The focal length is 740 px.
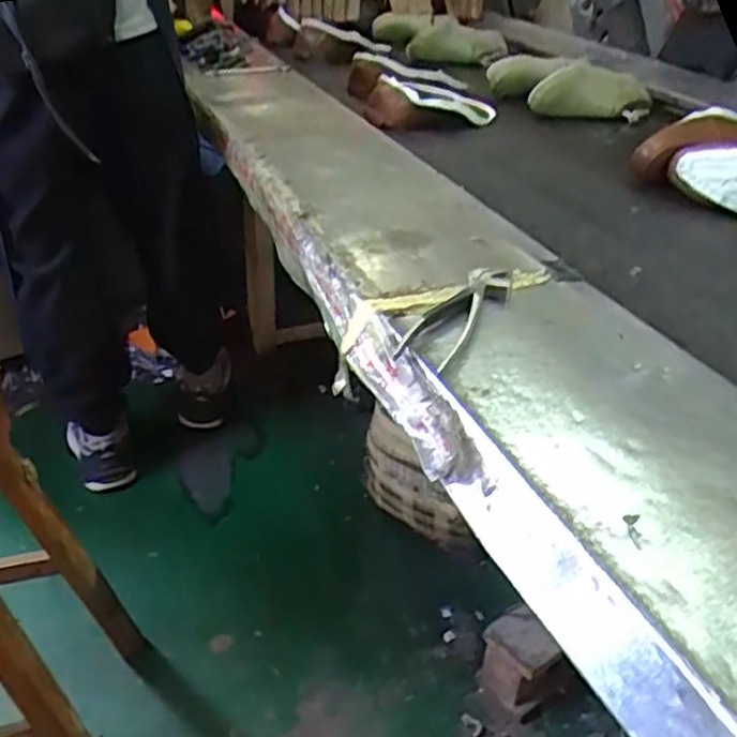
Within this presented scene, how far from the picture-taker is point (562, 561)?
1.435 ft

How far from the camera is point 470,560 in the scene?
52.22 inches

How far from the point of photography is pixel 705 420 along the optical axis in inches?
21.35

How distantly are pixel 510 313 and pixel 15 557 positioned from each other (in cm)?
73.1

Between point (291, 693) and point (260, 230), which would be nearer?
point (291, 693)

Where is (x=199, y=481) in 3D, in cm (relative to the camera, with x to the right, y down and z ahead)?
(-32.5, 21.8, 142.1)

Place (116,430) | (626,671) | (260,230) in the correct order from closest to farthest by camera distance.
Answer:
1. (626,671)
2. (116,430)
3. (260,230)

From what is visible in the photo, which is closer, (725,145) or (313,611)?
(725,145)

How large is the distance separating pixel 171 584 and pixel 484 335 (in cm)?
83.5

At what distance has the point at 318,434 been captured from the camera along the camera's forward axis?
1.558 meters

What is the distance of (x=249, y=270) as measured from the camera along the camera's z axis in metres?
1.665

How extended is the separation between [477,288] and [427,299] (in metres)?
0.047

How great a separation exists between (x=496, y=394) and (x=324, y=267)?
25.6cm

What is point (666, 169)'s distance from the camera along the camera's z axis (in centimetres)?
105.9

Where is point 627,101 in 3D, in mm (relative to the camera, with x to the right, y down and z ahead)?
(489, -505, 1394)

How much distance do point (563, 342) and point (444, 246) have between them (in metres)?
0.217

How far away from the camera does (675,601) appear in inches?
15.99

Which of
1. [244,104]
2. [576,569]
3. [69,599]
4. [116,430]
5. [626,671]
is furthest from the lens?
[116,430]

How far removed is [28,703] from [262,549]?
0.614 meters

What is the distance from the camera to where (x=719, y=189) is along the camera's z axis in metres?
1.002

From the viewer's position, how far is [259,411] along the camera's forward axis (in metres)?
1.551

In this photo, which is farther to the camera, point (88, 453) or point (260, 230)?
point (260, 230)

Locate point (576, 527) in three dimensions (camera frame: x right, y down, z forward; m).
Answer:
(0.130, 0.099, 0.459)
